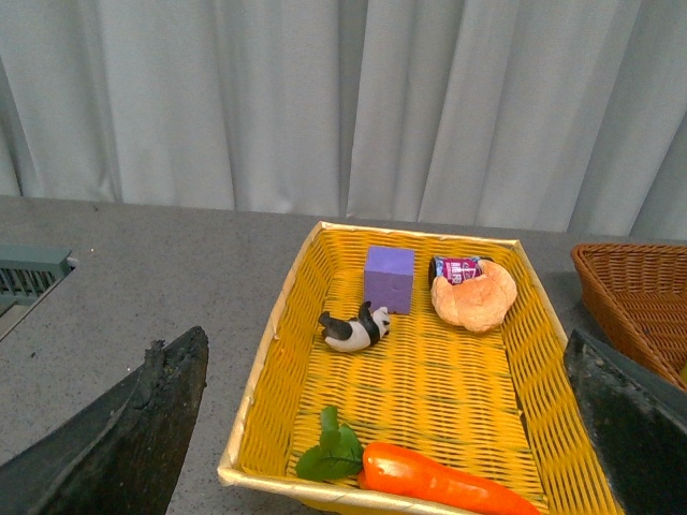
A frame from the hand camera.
Which object, the yellow woven tray at (279,322) or pixel (395,26), has more distance to the camera?
pixel (395,26)
Which object, pixel (272,382) or pixel (181,202), has more distance to the camera?
pixel (181,202)
Which object, pixel (278,326) or pixel (515,185), has more distance to the camera?
pixel (515,185)
What depth would a depth sensor at the camera report for pixel (515,381) (centimetres)?
43.4 cm
